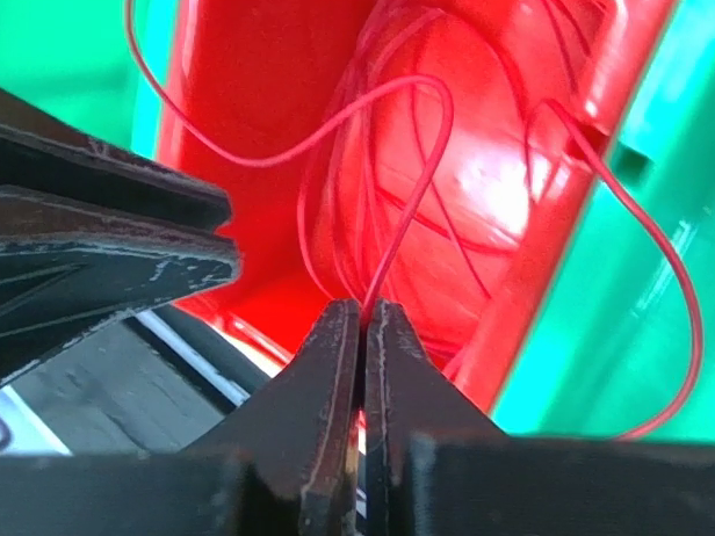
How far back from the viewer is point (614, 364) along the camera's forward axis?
23.3 cm

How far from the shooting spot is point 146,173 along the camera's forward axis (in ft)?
0.530

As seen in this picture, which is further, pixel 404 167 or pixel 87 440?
pixel 87 440

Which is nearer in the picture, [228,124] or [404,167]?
[228,124]

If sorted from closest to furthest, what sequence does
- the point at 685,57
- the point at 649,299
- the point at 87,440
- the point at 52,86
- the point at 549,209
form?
the point at 685,57 < the point at 549,209 < the point at 649,299 < the point at 52,86 < the point at 87,440

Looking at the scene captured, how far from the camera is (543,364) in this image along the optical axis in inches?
6.33

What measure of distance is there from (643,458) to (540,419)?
0.446 feet

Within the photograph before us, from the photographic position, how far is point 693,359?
0.214 meters

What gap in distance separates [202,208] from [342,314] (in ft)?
0.184

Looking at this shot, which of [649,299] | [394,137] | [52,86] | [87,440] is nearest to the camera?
[649,299]

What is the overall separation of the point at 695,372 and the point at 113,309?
6.31 inches

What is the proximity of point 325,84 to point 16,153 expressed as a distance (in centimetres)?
12.8

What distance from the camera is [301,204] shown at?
27.0 centimetres

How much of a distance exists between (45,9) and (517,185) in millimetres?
197

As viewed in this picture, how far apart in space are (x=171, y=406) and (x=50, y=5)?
0.206m

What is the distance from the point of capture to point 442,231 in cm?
25.8

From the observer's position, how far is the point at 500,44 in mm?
228

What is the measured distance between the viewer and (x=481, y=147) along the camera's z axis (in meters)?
0.242

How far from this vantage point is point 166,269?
0.529 ft

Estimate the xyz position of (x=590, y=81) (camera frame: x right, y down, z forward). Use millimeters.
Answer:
(43, -35, 138)

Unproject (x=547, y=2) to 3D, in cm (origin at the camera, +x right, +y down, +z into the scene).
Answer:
(5.6, -7.8, 21.5)

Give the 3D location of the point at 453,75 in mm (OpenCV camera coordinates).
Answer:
(31, -63, 241)
